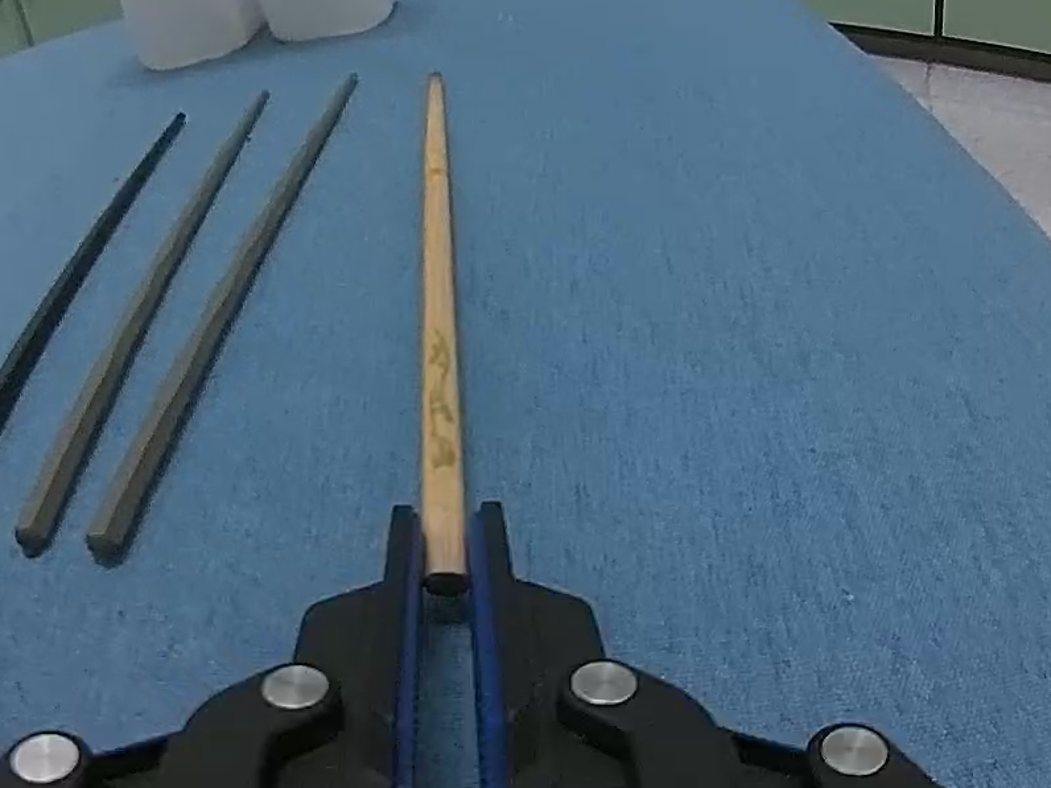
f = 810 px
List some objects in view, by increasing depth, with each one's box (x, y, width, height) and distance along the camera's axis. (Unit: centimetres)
wooden chopstick: [420, 75, 49, 520]; 13.8 cm
gray chopstick: [86, 74, 270, 491]; 14.6 cm
gray chopstick: [16, 92, 252, 465]; 17.1 cm

